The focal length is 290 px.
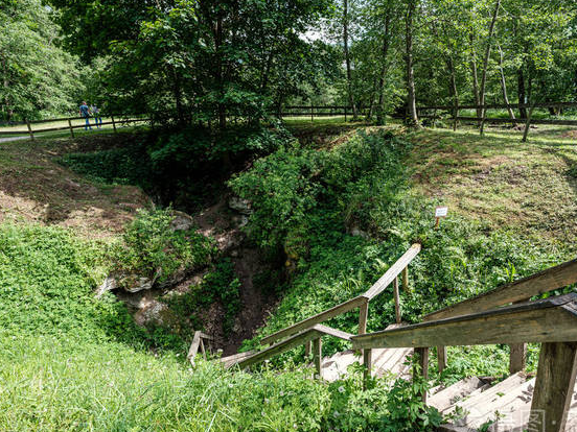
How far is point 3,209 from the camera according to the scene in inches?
357

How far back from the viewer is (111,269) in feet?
28.2

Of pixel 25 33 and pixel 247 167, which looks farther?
pixel 25 33

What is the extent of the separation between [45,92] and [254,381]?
31.0m

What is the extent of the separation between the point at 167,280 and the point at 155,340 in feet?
5.69

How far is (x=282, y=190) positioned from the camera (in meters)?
8.97

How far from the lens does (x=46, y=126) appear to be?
86.0ft

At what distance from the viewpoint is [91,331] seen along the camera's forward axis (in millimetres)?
7332

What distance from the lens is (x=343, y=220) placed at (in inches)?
340

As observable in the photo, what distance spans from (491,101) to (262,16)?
26.9 m

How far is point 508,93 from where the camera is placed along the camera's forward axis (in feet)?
90.1

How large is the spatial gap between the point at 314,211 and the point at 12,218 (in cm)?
835

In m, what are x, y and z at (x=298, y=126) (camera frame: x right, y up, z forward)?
(0.69, 5.09, 16.86)

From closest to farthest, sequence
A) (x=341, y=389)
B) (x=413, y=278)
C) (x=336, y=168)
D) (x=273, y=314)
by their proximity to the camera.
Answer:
(x=341, y=389) < (x=413, y=278) < (x=273, y=314) < (x=336, y=168)

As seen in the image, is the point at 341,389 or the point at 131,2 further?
the point at 131,2

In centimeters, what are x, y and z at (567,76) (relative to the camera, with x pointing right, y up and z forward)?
(2150, 1075, 2061)

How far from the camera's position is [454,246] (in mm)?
5781

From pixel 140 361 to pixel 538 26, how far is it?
25.4 meters

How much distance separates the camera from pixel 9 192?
32.2 ft

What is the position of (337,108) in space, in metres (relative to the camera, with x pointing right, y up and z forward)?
(3.23, 6.89, 18.59)

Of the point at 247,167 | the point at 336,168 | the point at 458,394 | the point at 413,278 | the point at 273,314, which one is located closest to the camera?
the point at 458,394

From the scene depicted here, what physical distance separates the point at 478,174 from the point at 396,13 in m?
8.91

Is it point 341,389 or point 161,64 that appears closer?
point 341,389
